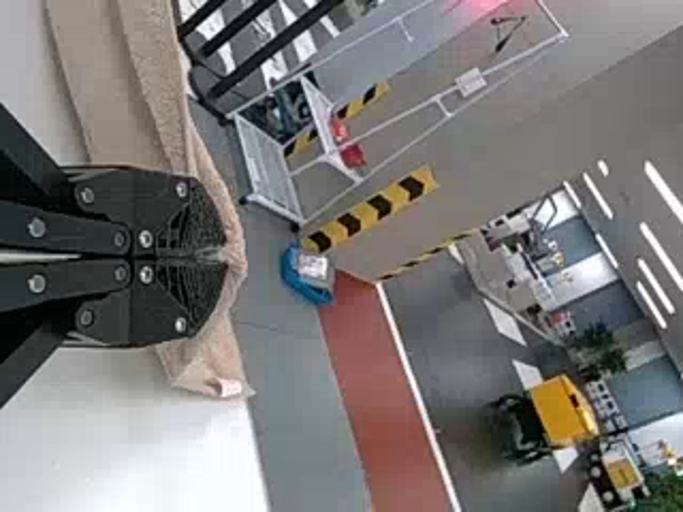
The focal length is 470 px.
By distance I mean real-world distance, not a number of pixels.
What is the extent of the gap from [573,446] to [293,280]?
259.56 inches

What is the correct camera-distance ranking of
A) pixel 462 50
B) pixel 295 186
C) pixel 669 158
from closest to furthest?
pixel 462 50, pixel 295 186, pixel 669 158

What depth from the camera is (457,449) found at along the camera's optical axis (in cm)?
308.0

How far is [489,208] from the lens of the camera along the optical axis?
2.603 metres

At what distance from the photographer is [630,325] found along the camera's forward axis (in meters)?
12.113

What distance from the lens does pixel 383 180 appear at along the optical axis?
91.45 inches

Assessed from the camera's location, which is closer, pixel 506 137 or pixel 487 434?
pixel 506 137

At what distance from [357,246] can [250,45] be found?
1.727 metres

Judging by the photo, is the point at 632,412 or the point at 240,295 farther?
the point at 632,412

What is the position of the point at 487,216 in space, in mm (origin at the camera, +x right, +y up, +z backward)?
(868, 234, -2684)

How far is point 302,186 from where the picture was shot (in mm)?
2625

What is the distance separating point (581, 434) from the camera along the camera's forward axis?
384.4 centimetres

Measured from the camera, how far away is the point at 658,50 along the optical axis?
1.811 meters

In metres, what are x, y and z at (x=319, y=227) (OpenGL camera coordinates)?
(-0.113, 0.151, -2.462)

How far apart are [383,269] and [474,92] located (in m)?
1.222

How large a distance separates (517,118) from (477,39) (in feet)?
1.735

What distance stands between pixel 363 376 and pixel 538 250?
899.9 cm

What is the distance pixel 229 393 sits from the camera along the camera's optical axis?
1.388 ft

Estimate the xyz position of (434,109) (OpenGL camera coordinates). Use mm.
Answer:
(466, 732, -2282)

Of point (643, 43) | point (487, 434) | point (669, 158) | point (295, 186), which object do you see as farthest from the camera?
point (669, 158)

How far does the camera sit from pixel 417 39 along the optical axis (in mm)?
2400

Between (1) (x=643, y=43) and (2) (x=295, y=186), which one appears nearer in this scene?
(1) (x=643, y=43)

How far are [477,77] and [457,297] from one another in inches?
138.61
